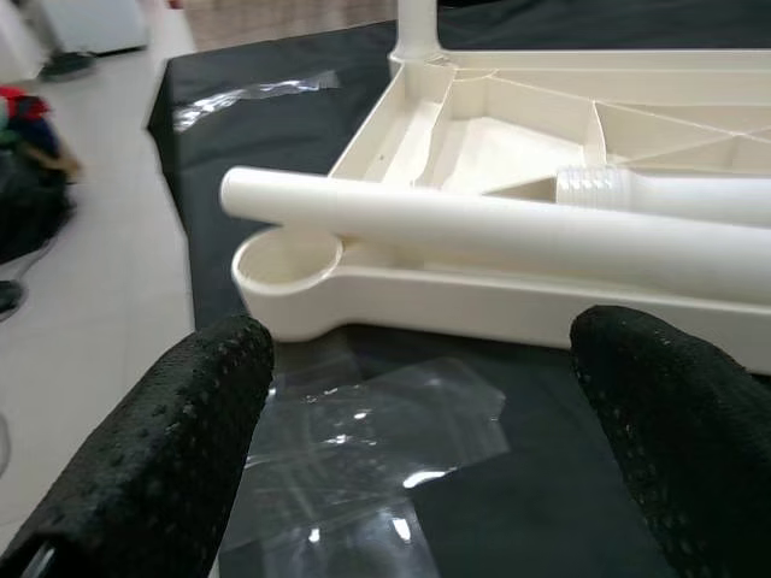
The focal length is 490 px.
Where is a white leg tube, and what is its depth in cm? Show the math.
Location: (416, 21)
Endpoints: (398, 31), (436, 31)
Size in pixels = 436 - 398 = 38 px
Real size: about 3.6 cm
Depth = focal length * real size / size in pixels = 490 * 3.6 / 38 = 46.4 cm
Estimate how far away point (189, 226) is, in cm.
31.1
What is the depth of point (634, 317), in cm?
8.8
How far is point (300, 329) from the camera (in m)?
0.226
